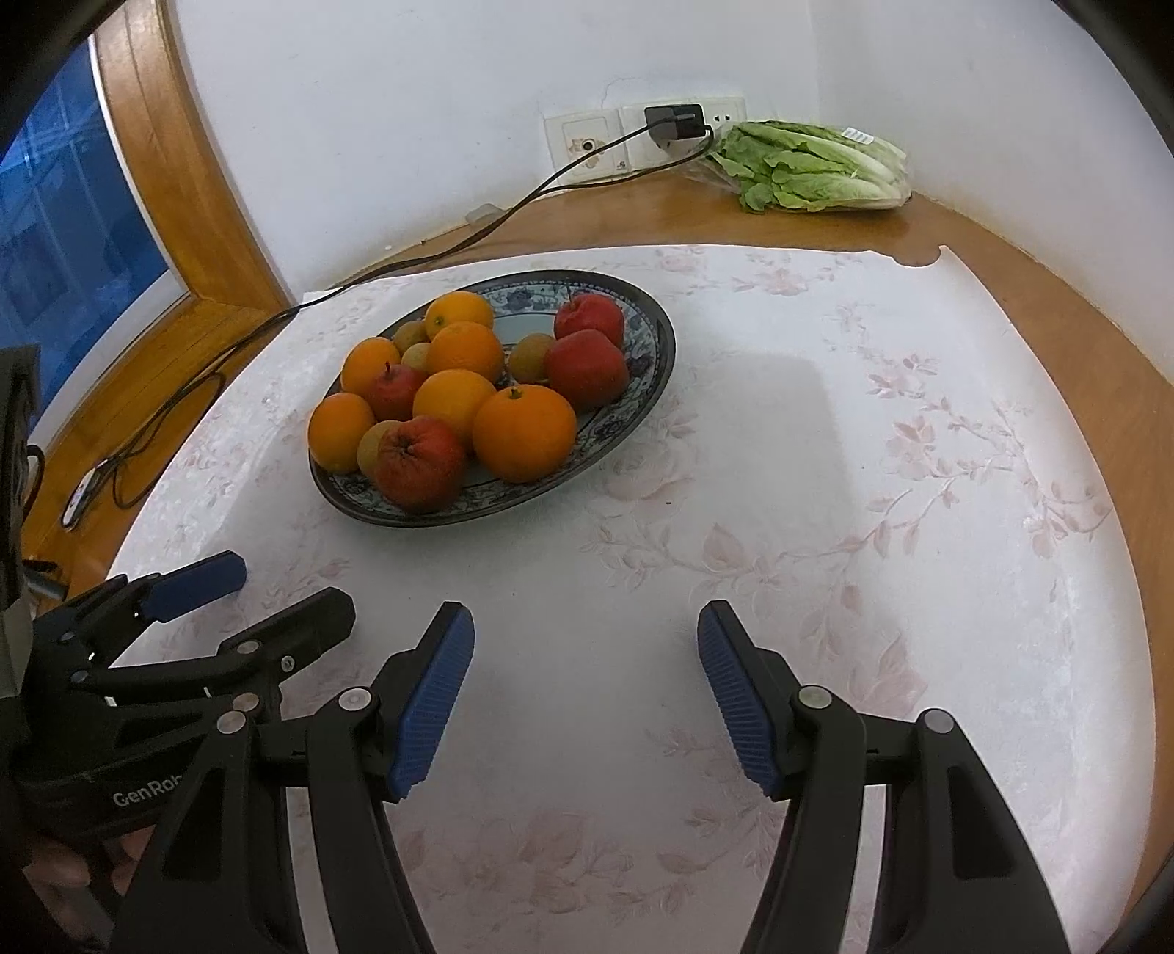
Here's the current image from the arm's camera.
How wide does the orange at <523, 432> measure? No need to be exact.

roughly 35 mm

